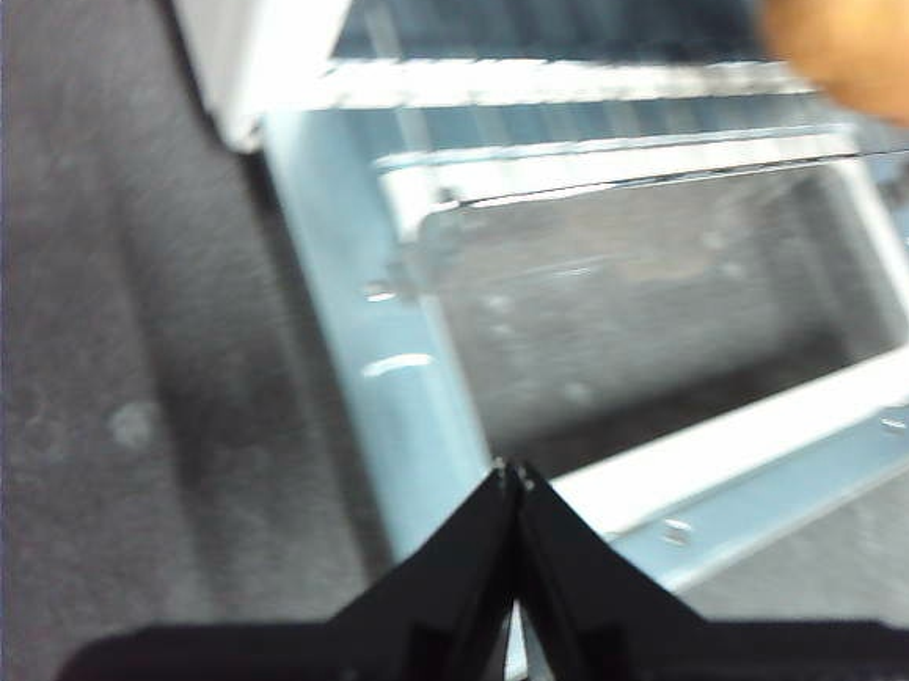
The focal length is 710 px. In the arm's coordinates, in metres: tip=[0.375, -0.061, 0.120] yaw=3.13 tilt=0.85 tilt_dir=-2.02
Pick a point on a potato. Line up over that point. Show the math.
Potato: at (895, 33)
Going straight down, the gripper lands at: (361, 566)
Gap right in the image: about 0.127 m
Gap up in the image: about 0.154 m
Image right, in the arm's axes = (cos(yaw), sin(yaw)) = (cos(3.13), sin(3.13)) = (-1.000, 0.012)
Image up, in the arm's axes = (-sin(yaw), cos(yaw)) = (-0.012, -1.000)
Move = gap right * image right + gap up * image up = 0.127 * (-1.000, 0.012) + 0.154 * (-0.012, -1.000) = (-0.129, -0.152) m
New position = tip + move = (0.375, -0.061) + (-0.129, -0.152) = (0.246, -0.213) m
Distance to move = sqrt((-0.129)^2 + (-0.152)^2) = 0.199 m
Lined up to begin with (within 0.02 m)? 0.199 >= 0.02, so no
